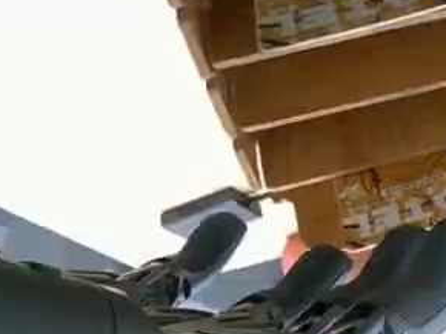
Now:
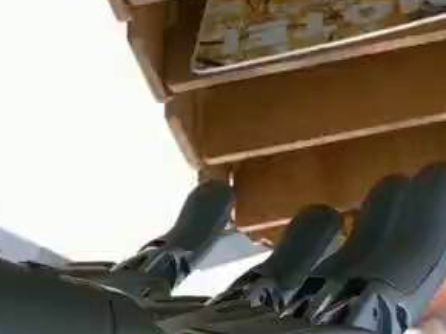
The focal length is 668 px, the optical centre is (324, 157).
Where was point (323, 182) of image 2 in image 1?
[343, 146]
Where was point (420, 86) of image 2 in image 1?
[430, 57]
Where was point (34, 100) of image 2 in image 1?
[42, 82]
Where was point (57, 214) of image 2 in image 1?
[54, 192]
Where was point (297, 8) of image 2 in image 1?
out of view
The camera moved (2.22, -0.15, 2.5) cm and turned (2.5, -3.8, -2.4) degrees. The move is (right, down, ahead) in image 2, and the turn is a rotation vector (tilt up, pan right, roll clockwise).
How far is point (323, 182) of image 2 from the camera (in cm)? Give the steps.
In image 1: (343, 146)
Lens distortion: small
With the camera's turn undone = (343, 146) rotated by (-2.5, 3.8, 2.4) degrees = (387, 177)
Shift in x = 387 - 323 = 64 px
Pixels from centre = 387 - 324 = 63 px
Depth = (focal length * move right - pixels from centre * move ahead) / shift = (668 * 2.22 - 63 * 2.5) / 64 = (1482.96 - 157.5) / 64 = 1325.46 / 64 = 20.7 cm
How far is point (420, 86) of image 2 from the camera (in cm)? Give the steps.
In image 1: (430, 57)
Lens distortion: small
With the camera's turn undone = (430, 57) rotated by (-2.5, 3.8, 2.4) degrees = (479, 91)
Shift in x = 479 - 420 = 59 px
Pixels from centre = 479 - 324 = 155 px
Depth = (focal length * move right - pixels from centre * move ahead) / shift = (668 * 2.22 - 155 * 2.5) / 59 = (1482.96 - 387.5) / 59 = 1095.46 / 59 = 18.6 cm
